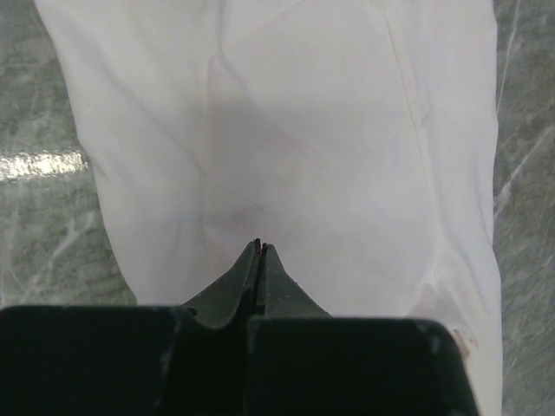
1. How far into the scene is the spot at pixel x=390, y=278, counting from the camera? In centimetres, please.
23.3
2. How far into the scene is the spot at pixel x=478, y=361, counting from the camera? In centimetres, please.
28.6
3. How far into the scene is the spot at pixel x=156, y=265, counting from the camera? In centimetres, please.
17.3
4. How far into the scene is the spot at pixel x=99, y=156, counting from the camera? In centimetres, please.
15.7
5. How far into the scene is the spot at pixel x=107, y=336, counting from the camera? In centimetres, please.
3.2
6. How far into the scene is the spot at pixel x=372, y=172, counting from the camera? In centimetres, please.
21.6
